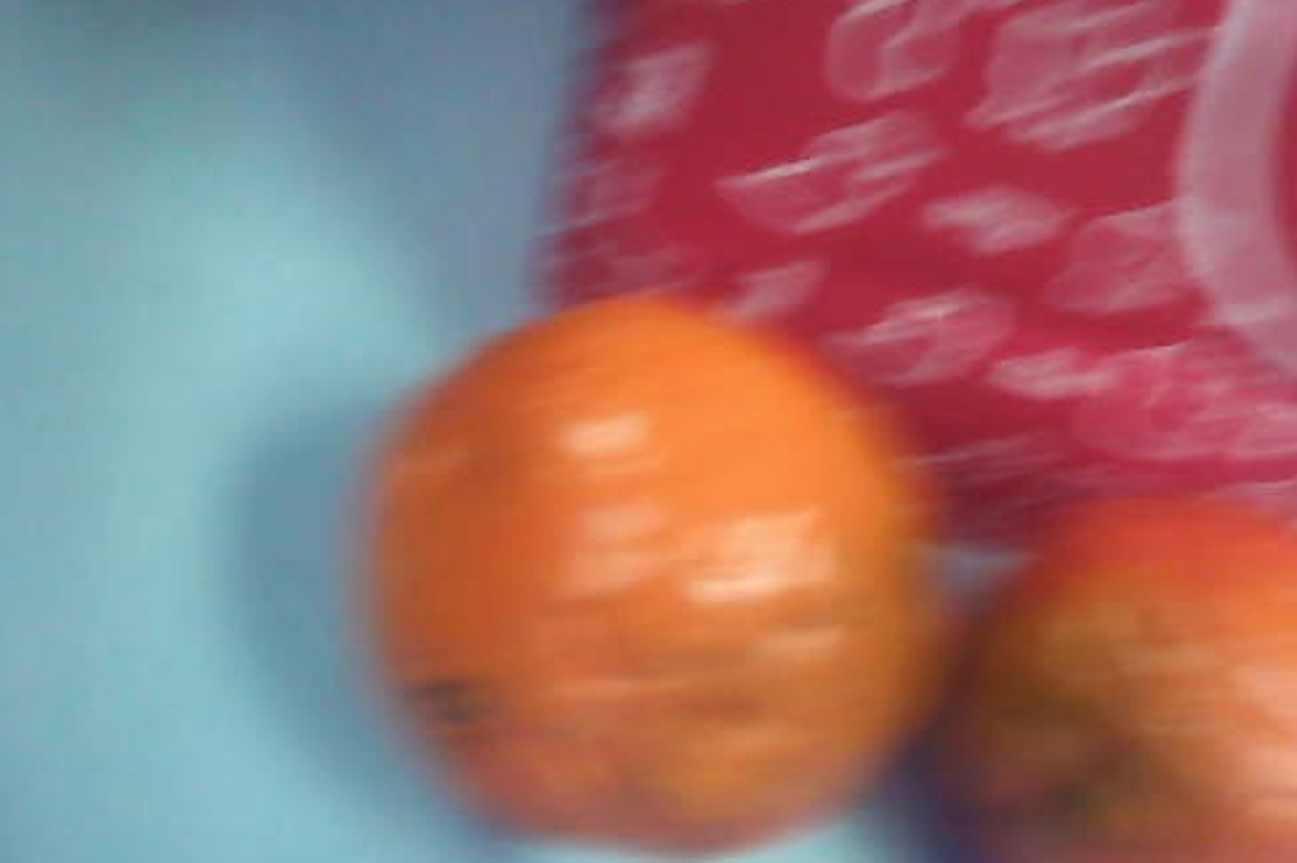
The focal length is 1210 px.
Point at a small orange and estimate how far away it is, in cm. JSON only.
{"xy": [656, 592], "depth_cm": 14.2}
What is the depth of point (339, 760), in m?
0.18
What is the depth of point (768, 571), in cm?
14.7
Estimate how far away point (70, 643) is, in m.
0.17
